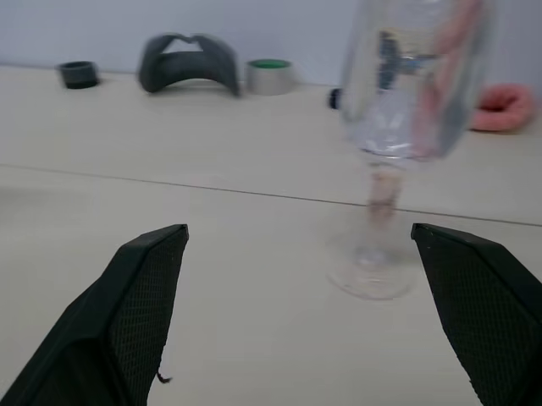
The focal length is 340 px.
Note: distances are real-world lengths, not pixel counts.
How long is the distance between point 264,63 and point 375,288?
0.486 meters

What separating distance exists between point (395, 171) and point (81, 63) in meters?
0.618

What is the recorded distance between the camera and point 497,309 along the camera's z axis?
66mm

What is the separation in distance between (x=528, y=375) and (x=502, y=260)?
0.022 meters

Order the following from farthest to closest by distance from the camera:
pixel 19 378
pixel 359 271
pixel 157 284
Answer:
pixel 359 271 > pixel 157 284 > pixel 19 378

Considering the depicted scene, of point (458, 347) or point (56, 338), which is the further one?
point (458, 347)

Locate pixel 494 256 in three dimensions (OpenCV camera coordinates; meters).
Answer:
(0.049, 0.012, 0.072)

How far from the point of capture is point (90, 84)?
0.576 meters

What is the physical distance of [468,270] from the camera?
7.6cm

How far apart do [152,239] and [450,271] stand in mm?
75

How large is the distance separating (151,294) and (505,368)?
0.242ft

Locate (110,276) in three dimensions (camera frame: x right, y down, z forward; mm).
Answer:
(-33, 15, 66)

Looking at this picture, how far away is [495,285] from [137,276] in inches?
2.88

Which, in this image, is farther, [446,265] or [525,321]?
[446,265]

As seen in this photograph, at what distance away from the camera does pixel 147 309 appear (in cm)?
7.0

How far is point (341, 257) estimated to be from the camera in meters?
0.242

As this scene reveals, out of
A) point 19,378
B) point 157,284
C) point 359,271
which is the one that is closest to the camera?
point 19,378

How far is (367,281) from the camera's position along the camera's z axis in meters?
0.223

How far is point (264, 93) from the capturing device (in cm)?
56.6

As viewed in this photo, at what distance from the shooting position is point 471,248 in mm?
75

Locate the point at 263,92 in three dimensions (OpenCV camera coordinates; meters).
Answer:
(-0.014, -0.192, 0.565)

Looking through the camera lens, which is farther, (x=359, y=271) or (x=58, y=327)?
(x=359, y=271)

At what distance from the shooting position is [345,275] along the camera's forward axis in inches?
8.94
